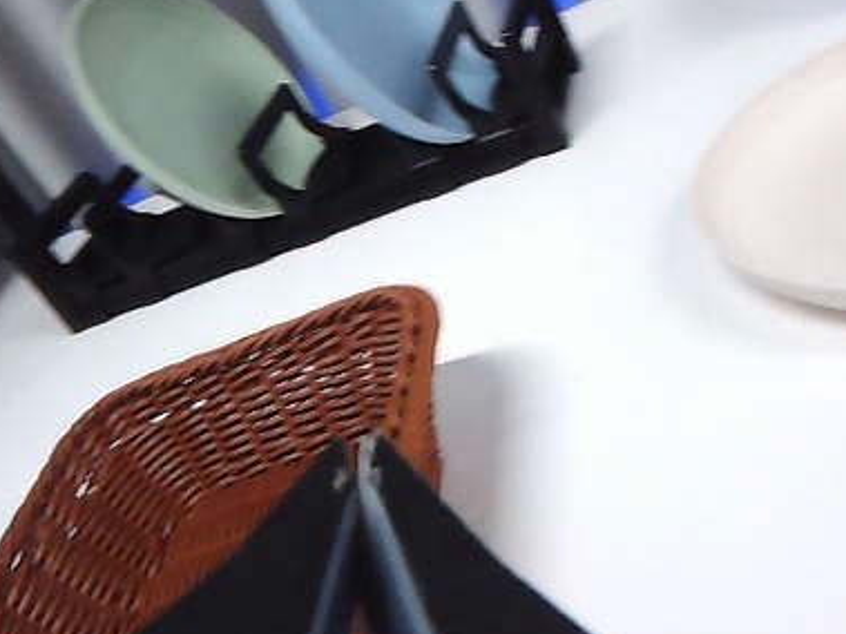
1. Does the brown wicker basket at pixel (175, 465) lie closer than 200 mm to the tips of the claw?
No
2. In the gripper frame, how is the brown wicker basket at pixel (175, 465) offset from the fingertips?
84 mm left, then 179 mm down, then 286 mm forward
